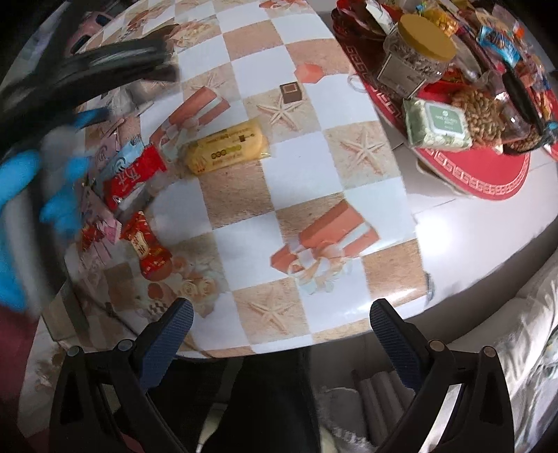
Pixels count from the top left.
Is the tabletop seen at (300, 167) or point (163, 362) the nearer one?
point (163, 362)
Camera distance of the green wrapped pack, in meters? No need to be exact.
0.27
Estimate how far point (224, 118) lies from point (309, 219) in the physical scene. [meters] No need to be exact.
0.13
